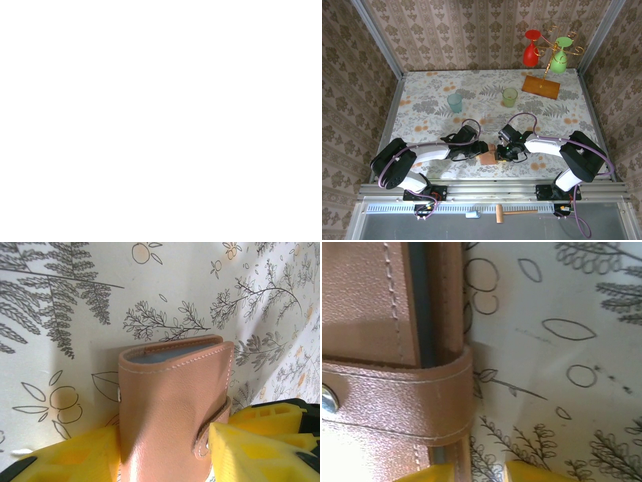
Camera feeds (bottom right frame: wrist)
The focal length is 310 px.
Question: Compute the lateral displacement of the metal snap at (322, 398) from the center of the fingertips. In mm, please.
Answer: left by 43 millimeters

